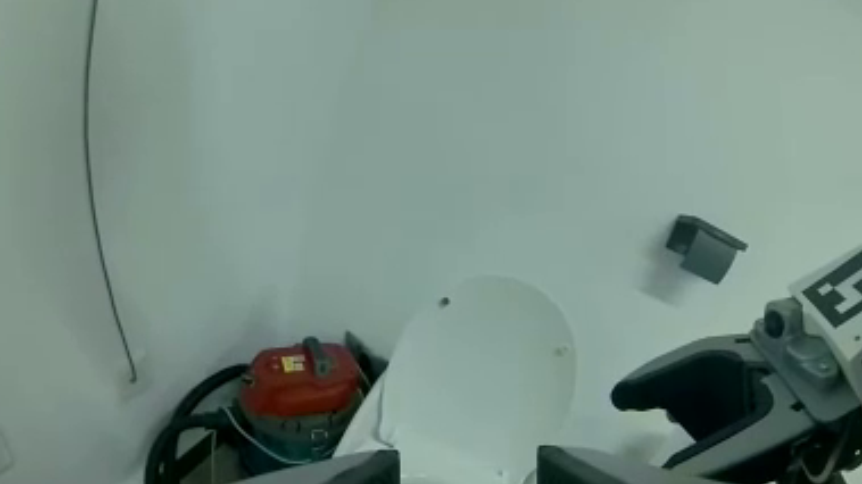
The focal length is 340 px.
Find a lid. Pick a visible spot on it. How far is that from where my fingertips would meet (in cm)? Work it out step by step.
Where the fingertips would meet: at (497, 441), depth ≈ 11.0 cm
Lid: at (481, 376), depth ≈ 66.4 cm
Forward = object depth − fingertip depth = 66.4 − 11.0 = 55.4 cm
Right of the fingertips ≈ 0.6 cm
Down from the fingertips ≈ 12.9 cm
Total distance = √(forward² + right² + down²) = √(55.4² + 0.6² + 12.9²) = 56.9 cm
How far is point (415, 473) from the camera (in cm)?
60.1
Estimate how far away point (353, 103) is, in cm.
89.9
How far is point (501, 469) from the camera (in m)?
0.65
